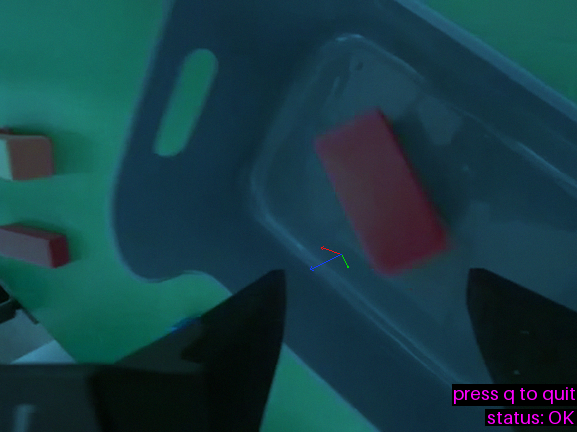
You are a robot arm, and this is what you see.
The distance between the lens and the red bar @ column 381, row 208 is 15.2 cm.
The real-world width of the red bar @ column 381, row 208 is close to 3.2 cm.
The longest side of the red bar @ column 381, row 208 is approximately 6.3 cm.
